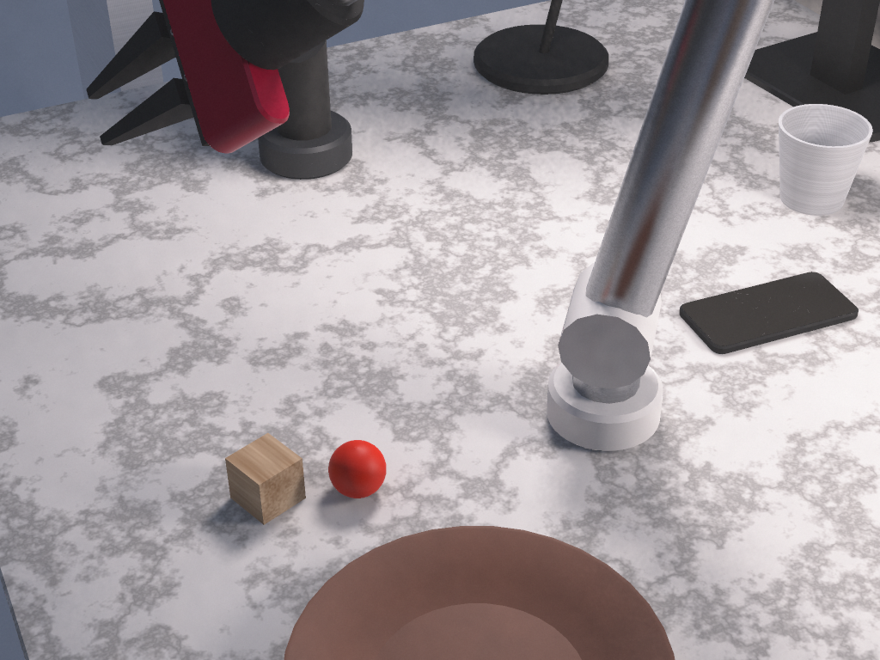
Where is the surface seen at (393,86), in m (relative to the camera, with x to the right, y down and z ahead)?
(-0.052, -0.271, 1.509)

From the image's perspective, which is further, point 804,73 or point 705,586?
point 804,73

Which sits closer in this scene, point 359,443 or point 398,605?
point 398,605

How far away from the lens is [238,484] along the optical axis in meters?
0.966

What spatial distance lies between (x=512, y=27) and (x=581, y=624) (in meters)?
0.895

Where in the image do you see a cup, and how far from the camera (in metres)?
(815, 166), 1.248 metres

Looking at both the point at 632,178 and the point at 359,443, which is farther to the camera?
the point at 359,443

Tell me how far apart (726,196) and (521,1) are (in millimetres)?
2472

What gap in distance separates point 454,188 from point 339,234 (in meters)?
0.135

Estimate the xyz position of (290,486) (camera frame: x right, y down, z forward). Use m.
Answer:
(-0.107, 0.112, 0.967)

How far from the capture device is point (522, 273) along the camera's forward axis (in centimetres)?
121.4

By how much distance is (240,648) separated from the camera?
876 millimetres

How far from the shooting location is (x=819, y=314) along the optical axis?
1148 millimetres

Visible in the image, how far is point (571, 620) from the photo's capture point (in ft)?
2.895

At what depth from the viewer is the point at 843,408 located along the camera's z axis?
3.486ft

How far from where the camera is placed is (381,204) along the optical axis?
131.0cm

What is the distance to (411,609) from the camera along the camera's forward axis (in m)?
0.893

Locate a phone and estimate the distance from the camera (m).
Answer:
[767, 312], 1.151 m

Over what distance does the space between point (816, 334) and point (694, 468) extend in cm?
20.7
